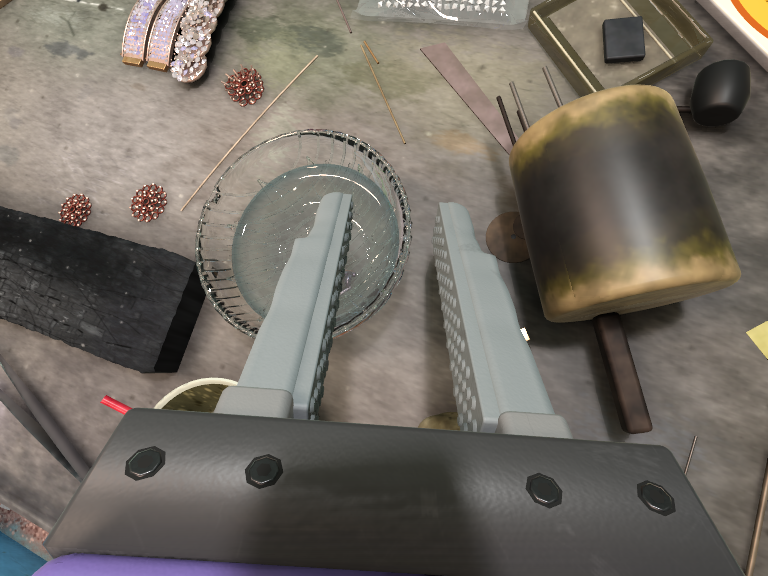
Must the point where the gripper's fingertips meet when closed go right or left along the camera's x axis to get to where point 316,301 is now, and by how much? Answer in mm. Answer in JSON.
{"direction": "left", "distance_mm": 20}

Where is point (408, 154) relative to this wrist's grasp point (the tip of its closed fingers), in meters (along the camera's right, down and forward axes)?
(0.009, -0.041, 0.054)

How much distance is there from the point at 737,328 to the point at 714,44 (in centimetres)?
13.4

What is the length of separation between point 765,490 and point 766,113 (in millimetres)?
158

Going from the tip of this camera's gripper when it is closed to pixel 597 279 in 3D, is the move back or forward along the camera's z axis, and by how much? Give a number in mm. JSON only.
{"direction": "back", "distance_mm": 30}

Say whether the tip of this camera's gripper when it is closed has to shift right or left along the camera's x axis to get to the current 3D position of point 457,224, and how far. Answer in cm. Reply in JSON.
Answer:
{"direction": "right", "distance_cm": 2.1}

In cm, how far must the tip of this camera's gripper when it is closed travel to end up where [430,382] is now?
7.7

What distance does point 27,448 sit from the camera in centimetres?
22.4

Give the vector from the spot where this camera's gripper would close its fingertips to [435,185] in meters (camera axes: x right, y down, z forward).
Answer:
(0.022, -0.024, 0.047)

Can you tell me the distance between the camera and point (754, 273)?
0.179 metres

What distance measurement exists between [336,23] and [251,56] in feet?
0.173

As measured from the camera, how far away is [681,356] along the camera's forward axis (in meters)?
0.178

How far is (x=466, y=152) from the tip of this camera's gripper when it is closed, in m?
0.073

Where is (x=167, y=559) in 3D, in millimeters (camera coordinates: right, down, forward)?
(-24, 30, 48)

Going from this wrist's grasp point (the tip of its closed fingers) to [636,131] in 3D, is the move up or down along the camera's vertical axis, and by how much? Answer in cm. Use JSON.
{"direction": "up", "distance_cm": 2.3}

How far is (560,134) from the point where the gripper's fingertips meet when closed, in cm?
6.5

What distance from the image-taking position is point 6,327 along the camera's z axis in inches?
9.56

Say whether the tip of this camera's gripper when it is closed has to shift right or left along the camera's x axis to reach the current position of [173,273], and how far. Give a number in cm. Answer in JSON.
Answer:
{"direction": "left", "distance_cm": 10.5}

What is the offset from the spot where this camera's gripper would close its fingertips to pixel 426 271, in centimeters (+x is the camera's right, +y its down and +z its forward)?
(1.6, 1.9, 3.9)

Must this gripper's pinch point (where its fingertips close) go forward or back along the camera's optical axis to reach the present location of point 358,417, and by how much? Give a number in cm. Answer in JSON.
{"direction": "forward", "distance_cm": 3.1}
